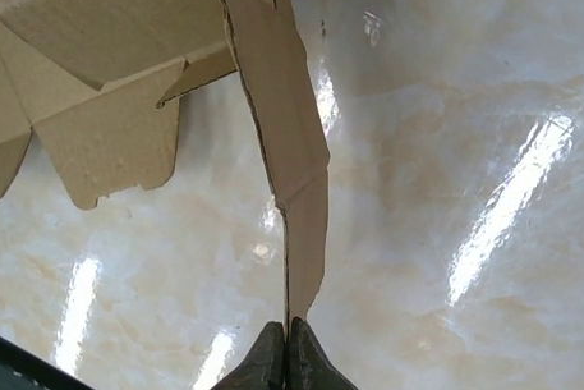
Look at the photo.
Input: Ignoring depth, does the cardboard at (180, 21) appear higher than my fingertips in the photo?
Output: Yep.
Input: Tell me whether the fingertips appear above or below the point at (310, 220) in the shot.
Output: The fingertips appear below the point at (310, 220) in the shot.
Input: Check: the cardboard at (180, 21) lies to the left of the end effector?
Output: Yep
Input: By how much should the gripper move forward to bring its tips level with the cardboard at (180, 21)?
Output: 0.095 m along the approach axis.
